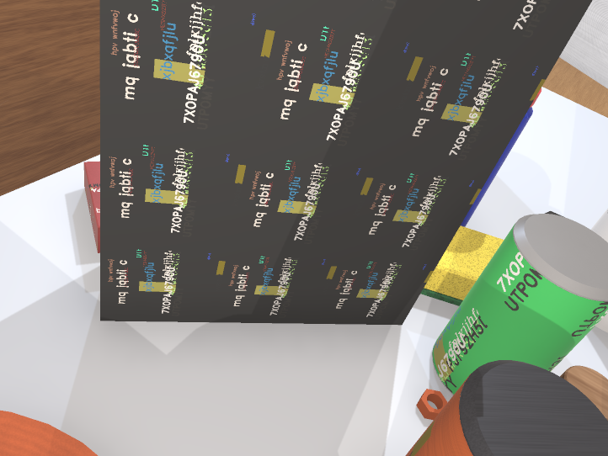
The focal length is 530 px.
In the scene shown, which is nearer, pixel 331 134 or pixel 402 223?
pixel 331 134

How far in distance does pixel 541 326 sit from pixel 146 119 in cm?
22.8

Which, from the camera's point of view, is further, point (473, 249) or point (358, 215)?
point (473, 249)

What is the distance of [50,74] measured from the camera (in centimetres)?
78.0

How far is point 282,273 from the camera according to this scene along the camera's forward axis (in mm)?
322

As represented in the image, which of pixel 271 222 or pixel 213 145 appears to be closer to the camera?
pixel 213 145

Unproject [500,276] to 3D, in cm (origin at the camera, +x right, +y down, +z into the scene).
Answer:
(11.0, 2.7, 29.6)

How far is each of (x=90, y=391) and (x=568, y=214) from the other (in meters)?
0.491

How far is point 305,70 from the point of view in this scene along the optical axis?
0.764 feet

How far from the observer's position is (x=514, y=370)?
0.212 metres

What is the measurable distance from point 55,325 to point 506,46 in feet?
0.943

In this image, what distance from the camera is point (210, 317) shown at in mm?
339

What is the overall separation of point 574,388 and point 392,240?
132 millimetres

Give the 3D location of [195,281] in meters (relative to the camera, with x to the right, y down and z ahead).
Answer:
(-0.064, 0.032, 0.314)

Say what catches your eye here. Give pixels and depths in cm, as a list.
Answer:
- can (532, 299): 28.0 cm
- nut (433, 398): 33.7 cm

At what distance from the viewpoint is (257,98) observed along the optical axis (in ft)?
0.781

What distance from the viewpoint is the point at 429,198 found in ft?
0.982

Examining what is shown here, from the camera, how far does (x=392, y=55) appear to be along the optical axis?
0.235 metres
